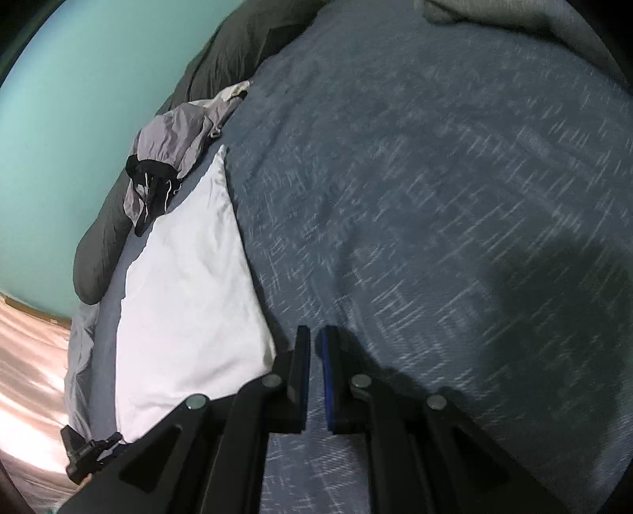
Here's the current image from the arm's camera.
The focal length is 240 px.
Question: Which has the larger depth value, the spot at pixel (256,245) or the spot at pixel (412,277)?
Answer: The spot at pixel (256,245).

Question: How far is it from the spot at pixel (306,294) over to the spot at pixel (440,84)?
Answer: 18.7 centimetres.

Question: From this vantage point, how far off is the spot at pixel (330,291)?
Answer: 13.7 centimetres.

Question: Work out how far the spot at pixel (244,271) is from the camera's viewpoint.
Answer: 18.9 centimetres.

